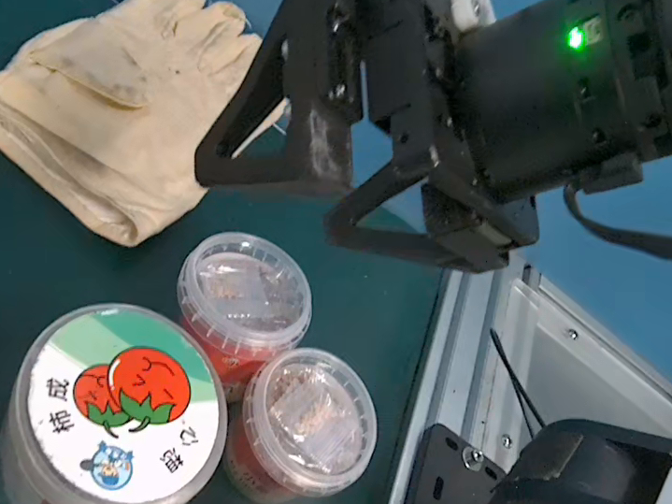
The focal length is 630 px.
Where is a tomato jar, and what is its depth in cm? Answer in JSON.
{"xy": [125, 410], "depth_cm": 24.0}
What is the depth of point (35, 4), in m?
0.419
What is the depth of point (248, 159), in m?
0.227
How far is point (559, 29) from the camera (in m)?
0.195
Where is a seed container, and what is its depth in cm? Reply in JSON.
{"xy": [242, 294], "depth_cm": 31.2}
